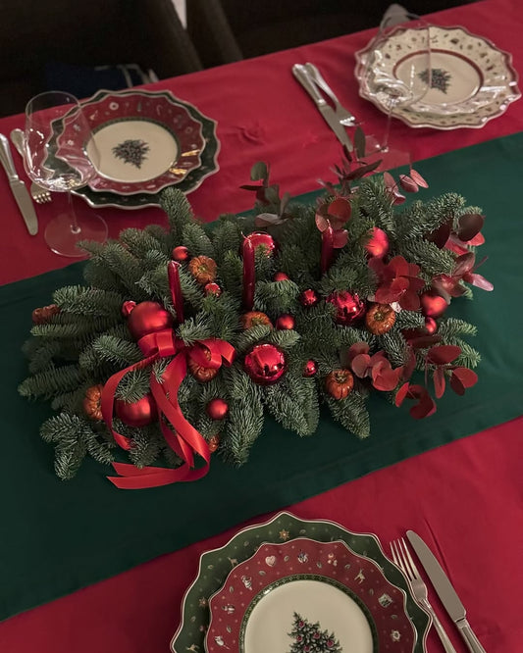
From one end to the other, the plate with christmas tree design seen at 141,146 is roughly 0.27 metres.
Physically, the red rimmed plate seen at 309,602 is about 0.22 metres in length.
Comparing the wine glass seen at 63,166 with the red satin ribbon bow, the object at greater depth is the wine glass.
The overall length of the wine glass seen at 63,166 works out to 0.24 metres.
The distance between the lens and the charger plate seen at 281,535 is 1.17 metres.
